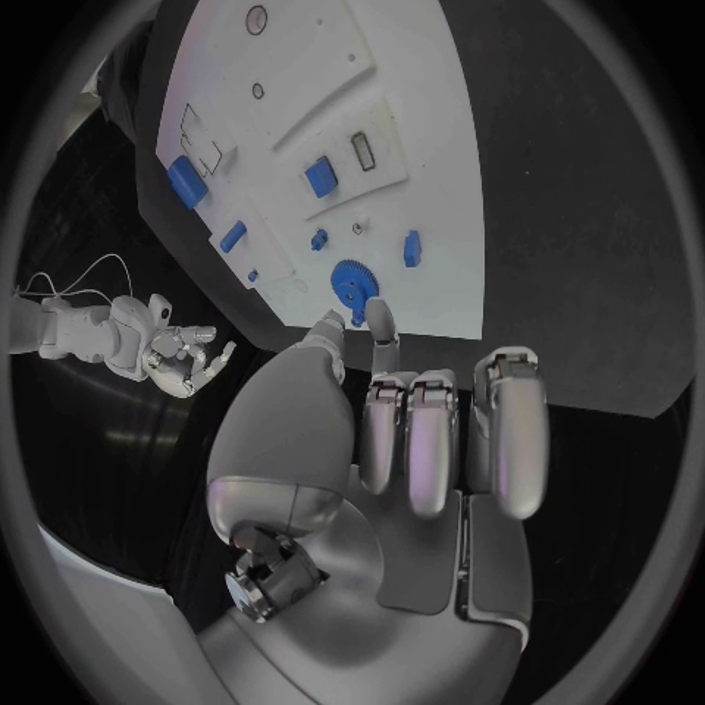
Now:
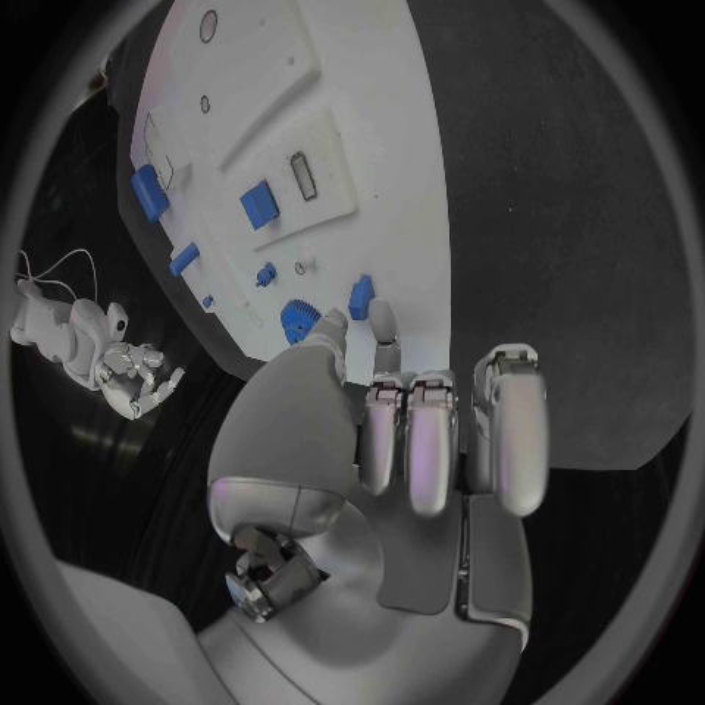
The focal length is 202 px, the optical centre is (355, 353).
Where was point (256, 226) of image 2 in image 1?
[320, 194]
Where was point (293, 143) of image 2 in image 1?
[353, 124]
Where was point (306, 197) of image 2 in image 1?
[364, 168]
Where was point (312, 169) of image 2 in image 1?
[371, 145]
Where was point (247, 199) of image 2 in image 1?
[312, 171]
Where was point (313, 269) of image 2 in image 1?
[366, 229]
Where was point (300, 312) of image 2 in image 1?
[351, 269]
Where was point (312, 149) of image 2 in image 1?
[371, 129]
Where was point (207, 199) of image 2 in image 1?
[256, 178]
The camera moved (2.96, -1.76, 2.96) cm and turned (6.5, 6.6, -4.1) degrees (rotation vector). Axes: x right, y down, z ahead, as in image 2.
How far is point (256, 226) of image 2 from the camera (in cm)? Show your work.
In image 1: (320, 194)
Lens distortion: too large to triangulate
Depth ≈ 11.6 cm
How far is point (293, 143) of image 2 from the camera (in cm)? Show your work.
In image 1: (353, 124)
Lens distortion: too large to triangulate
Depth ≈ 8.6 cm
